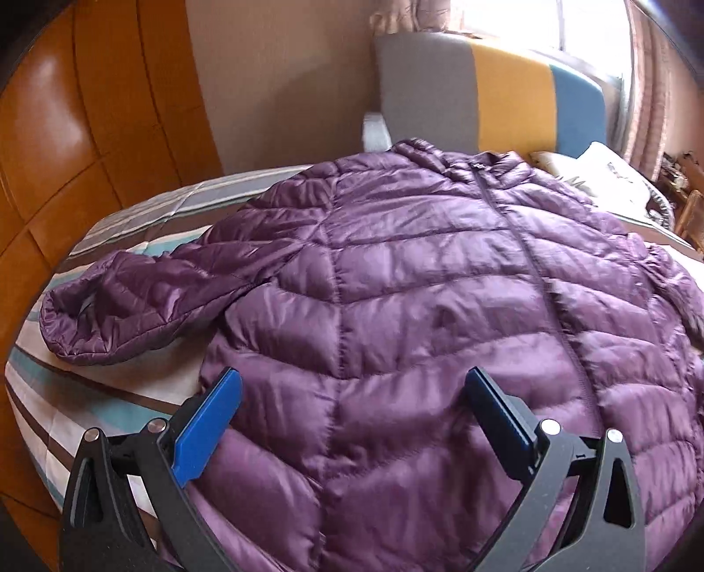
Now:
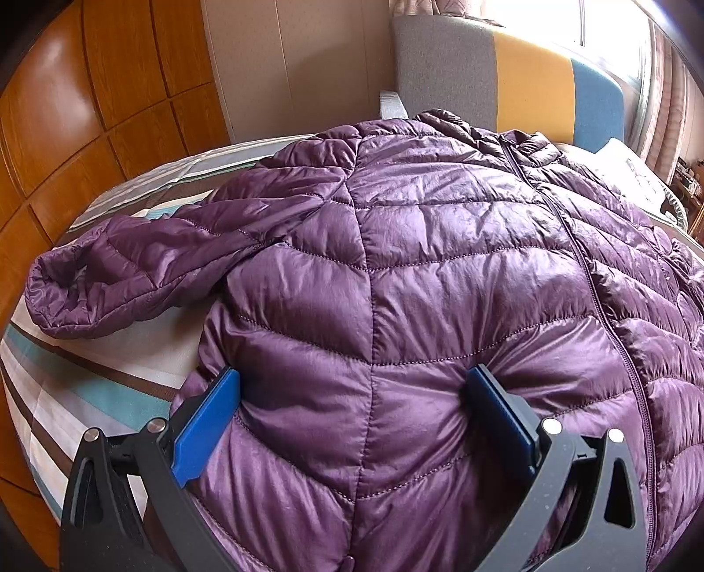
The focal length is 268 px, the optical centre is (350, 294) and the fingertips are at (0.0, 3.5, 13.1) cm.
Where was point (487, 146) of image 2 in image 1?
[456, 174]
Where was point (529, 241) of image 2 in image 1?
[484, 269]
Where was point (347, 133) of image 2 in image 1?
[326, 171]
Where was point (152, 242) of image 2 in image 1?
[158, 281]
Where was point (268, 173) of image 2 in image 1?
[256, 215]
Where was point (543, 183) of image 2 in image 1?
[509, 206]
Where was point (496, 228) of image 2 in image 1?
[454, 259]
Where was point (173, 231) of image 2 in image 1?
[176, 271]
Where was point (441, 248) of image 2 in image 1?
[402, 281]
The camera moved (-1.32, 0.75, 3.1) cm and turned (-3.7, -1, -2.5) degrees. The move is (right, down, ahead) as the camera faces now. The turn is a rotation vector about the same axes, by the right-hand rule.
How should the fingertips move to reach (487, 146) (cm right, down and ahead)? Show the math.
Match in image 1: (456, 174)
Lens distortion: too large to triangulate
Depth by eye ≈ 22.4 cm
Right of the camera ≈ 14.5 cm
Down from the camera ≈ -15.7 cm
Offset = (right, down, depth) − fingertips = (14.5, -15.7, 22.4) − (0.0, 3.5, 13.1) = (14.5, -19.2, 9.3) cm
Is that point where the fingertips would close? no
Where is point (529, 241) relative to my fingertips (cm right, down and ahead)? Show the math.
Match in image 1: (484, 269)
Lens distortion: too large to triangulate
Depth by eye ≈ 14.0 cm
Right of the camera ≈ 11.3 cm
Down from the camera ≈ -3.4 cm
Offset = (right, down, depth) − fingertips = (11.3, -3.4, 14.0) − (0.0, 3.5, 13.1) = (11.3, -6.9, 0.9) cm
Is that point where the fingertips would close? no
